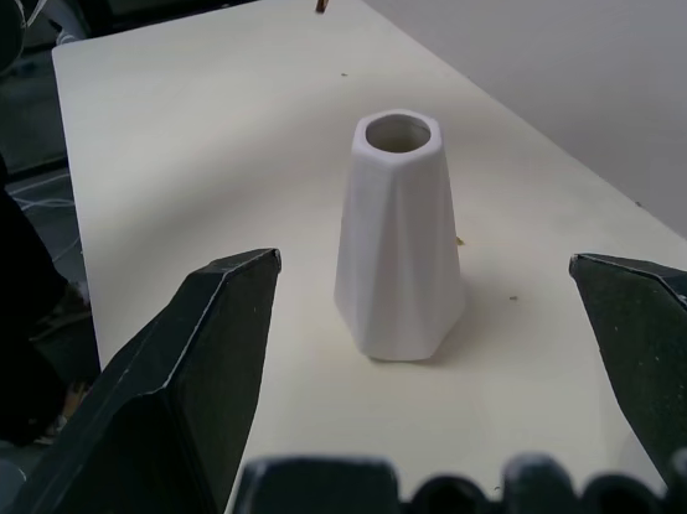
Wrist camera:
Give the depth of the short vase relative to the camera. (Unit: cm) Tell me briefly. 23.4 cm, roughly.
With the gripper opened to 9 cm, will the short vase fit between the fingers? Yes
